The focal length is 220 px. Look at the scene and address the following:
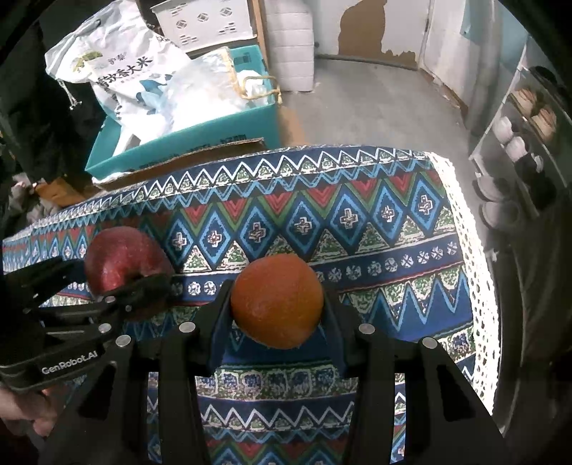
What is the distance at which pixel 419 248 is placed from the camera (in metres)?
0.146

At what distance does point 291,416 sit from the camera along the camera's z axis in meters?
0.120

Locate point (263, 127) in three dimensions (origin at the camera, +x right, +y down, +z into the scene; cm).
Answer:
(-1.9, -14.9, 29.1)

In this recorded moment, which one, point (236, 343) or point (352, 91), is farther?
point (352, 91)

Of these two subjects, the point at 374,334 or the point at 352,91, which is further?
the point at 352,91

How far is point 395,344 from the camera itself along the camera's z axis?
6.7 centimetres

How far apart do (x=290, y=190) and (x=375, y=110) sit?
865 millimetres

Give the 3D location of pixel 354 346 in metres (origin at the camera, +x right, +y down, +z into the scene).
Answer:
(0.028, 0.041, 0.068)

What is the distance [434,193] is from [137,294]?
234 millimetres

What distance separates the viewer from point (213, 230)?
0.585 feet

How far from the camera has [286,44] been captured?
0.614 meters

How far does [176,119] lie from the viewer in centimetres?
29.4

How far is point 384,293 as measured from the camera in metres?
0.145

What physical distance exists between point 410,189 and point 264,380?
190 millimetres

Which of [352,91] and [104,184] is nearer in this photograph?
[104,184]

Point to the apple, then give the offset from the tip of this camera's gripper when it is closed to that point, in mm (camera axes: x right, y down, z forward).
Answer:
[121, 263], offset (-102, -16, -12)

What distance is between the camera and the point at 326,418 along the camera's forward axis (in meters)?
0.114

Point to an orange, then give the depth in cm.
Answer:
(277, 302), 8.8 cm

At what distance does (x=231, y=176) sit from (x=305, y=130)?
0.662 metres
